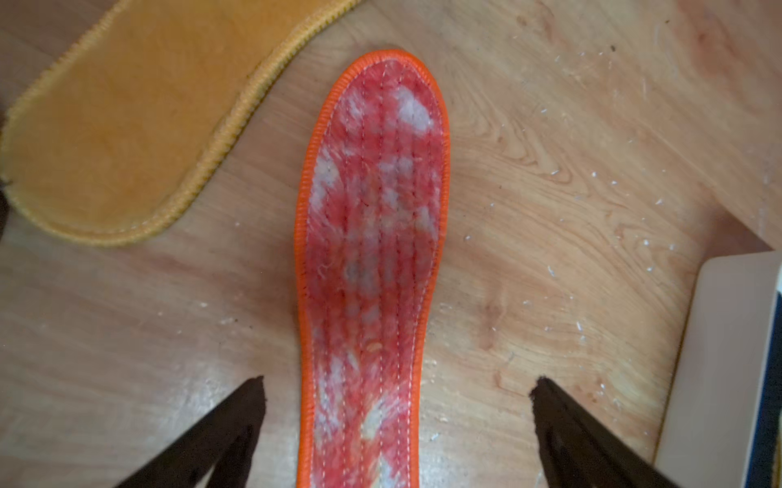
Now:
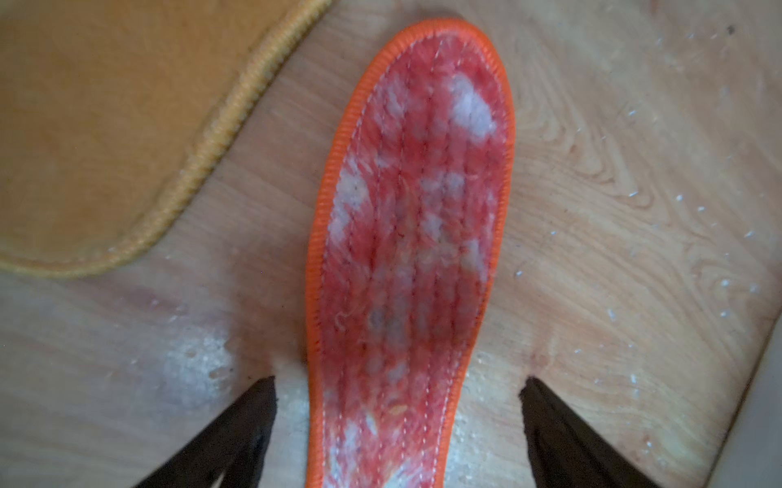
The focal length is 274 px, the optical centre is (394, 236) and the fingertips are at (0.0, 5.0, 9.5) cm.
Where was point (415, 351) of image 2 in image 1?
[385, 298]
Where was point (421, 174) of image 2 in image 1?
[379, 159]
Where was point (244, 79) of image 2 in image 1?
[244, 97]
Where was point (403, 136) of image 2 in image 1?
[363, 132]
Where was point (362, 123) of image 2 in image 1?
[331, 124]
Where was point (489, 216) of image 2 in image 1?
[435, 189]
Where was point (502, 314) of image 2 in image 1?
[457, 272]
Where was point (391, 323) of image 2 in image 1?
[363, 274]
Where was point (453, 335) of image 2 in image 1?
[415, 284]
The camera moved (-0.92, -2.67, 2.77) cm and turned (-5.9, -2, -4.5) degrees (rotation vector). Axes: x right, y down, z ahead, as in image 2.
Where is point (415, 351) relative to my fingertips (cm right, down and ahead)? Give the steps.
Match in image 1: (385, 298)
Lens distortion: small
Without the rotation = (385, 298) rotated by (5.9, 2, 4.5) degrees = (391, 268)
Shift in y = 268 - 351 = -83 px
Pixels from centre = 268 - 236 = 32 px
Depth = (focal length * move down - pixels from centre * move ahead) / shift = (274 * (-2.67) - 32 * 2.77) / (-83) = (-731.58 - 88.64) / (-83) = -820.22 / (-83) = 9.9 cm
Right of the camera ≈ 0.7 cm
Down from the camera ≈ 3.9 cm
Offset = (right, down, depth) - fingertips = (0.7, 3.9, 9.9) - (0.0, 5.0, 9.5) = (0.7, -1.1, 0.4) cm
Would the fingertips close on that exact spot? maybe
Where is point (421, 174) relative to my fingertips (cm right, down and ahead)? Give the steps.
Match in image 1: (379, 159)
Lens distortion: small
Without the rotation = (379, 159) rotated by (5.9, 2, 4.5) degrees = (396, 127)
Shift in y = 127 - 174 = -47 px
Pixels from centre = 127 - 236 = -109 px
Depth = (focal length * move down - pixels from centre * move ahead) / shift = (274 * (-2.67) - (-109) * 2.77) / (-47) = (-731.58 - (-301.93)) / (-47) = -429.65 / (-47) = 9.1 cm
Right of the camera ≈ 0.9 cm
Down from the camera ≈ -1.9 cm
Offset = (right, down, depth) - fingertips = (0.9, -1.9, 9.1) - (0.0, 5.0, 9.5) = (0.9, -6.9, -0.4) cm
Would the fingertips close on that exact spot? no
